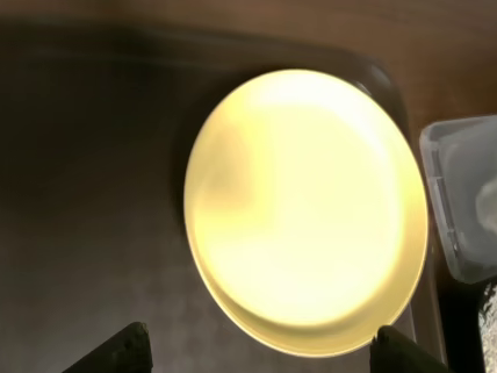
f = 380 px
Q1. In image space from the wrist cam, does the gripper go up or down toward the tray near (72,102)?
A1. up

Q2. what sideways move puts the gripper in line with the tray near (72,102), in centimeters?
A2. left by 10cm

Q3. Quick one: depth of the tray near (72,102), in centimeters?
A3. 21cm

